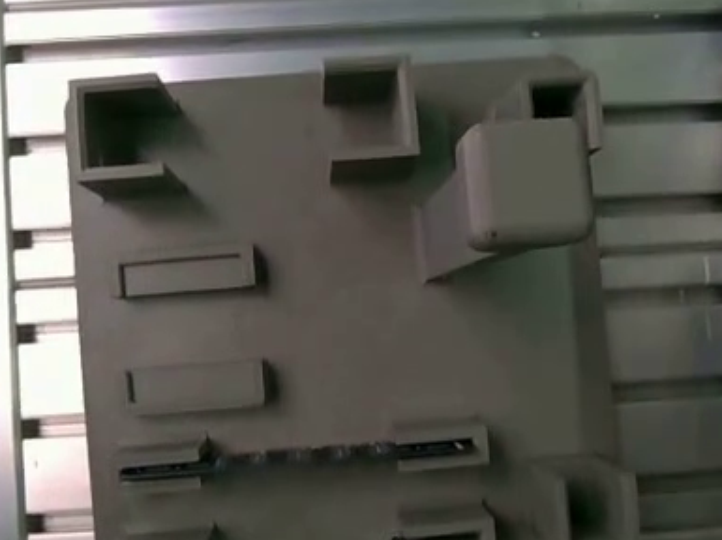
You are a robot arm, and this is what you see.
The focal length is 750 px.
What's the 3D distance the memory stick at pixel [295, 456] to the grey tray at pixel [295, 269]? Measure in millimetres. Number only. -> 76
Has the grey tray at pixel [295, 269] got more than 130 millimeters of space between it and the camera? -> Yes
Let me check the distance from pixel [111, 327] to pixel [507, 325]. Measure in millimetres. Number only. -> 163
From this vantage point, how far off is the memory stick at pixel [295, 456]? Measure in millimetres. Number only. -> 298
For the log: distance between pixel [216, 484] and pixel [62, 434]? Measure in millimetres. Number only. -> 69
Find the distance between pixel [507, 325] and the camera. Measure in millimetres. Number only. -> 311
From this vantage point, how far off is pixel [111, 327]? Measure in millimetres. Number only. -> 300
